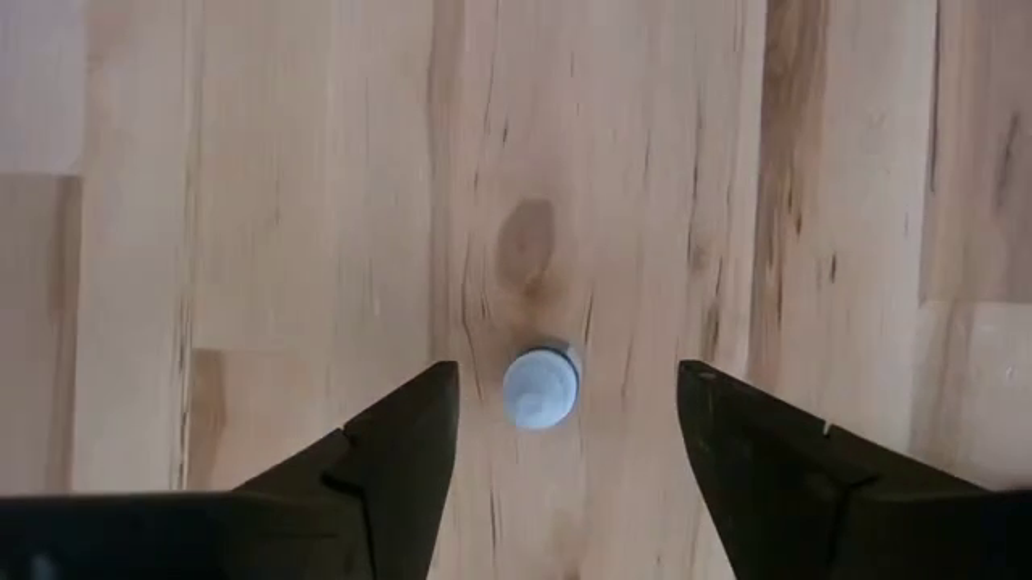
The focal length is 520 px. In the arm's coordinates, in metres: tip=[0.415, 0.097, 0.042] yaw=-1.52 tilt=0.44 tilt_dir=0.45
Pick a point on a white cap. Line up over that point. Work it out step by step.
White cap: pixel (542, 376)
Where the gripper would land: (583, 369)
Error right in the picture ≈ -0.009 m
Error up in the picture ≈ -0.002 m
Picture right, in the arm's axes = (cos(yaw), sin(yaw)) = (cos(-1.52), sin(-1.52)) = (0.051, -0.999)
Picture up, in the arm's axes = (-sin(yaw), cos(yaw)) = (0.999, 0.051)
Move = error right × picture right + error up × picture up = -0.009 × (0.051, -0.999) + (-0.002) × (0.999, 0.051) = (-0.002, 0.009) m
Target = tip + move = (0.415, 0.097) + (-0.002, 0.009) = (0.413, 0.106) m
Length of the move = √((-0.002)² + 0.009²) = 0.009 m
Lined up before the move (within 0.02 m)? 0.009 < 0.02, so yes
